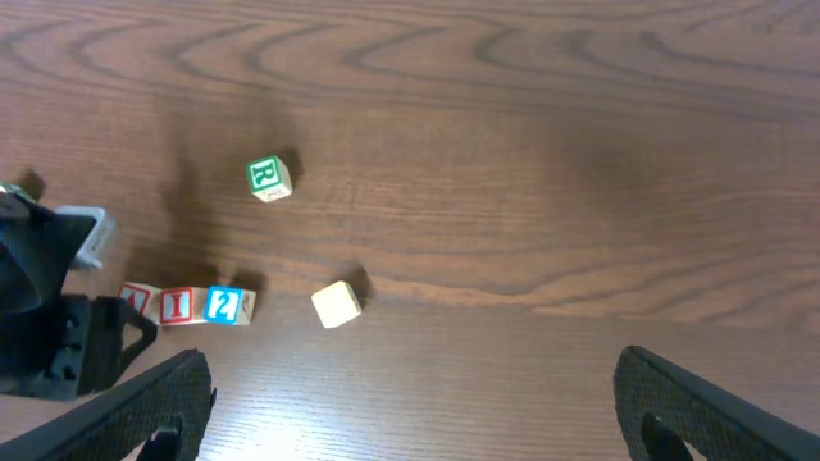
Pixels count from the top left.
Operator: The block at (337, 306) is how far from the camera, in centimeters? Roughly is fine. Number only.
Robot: 35
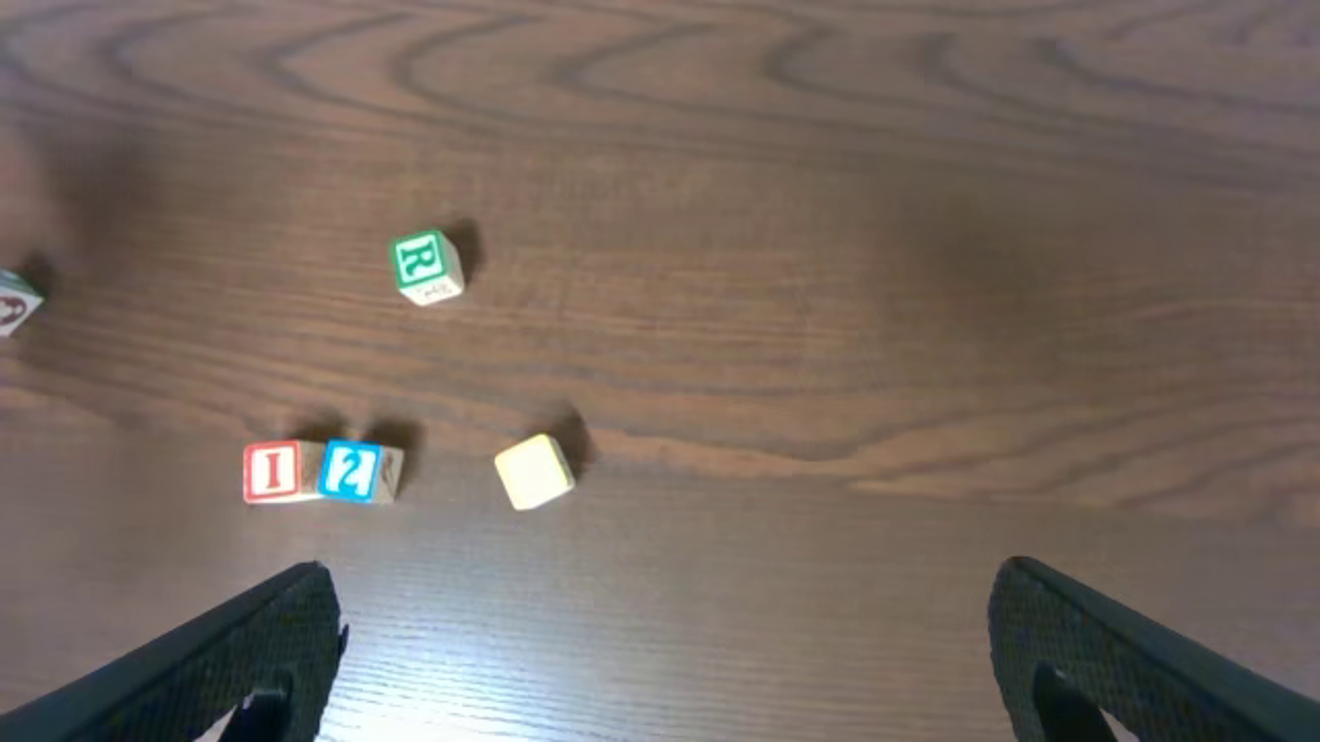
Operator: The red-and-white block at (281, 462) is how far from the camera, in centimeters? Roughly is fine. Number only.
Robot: 35
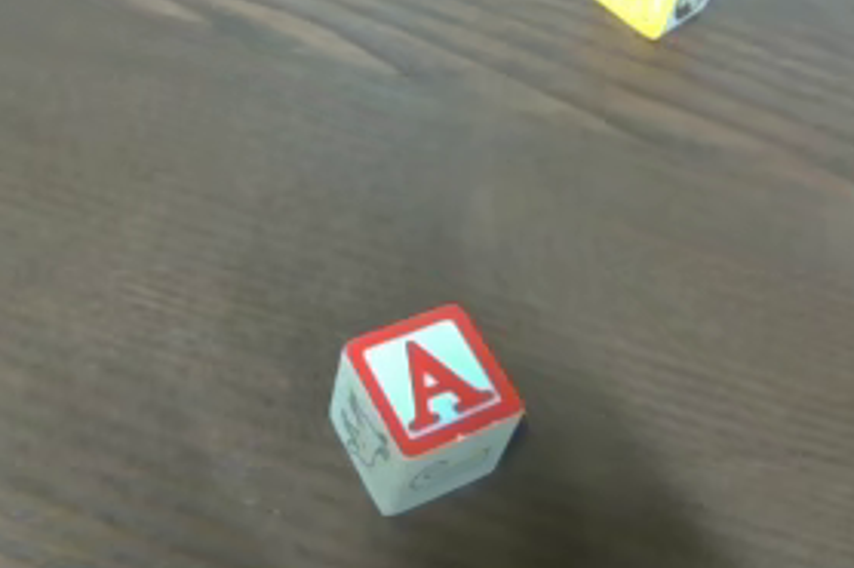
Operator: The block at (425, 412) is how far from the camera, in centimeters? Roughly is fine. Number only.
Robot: 20
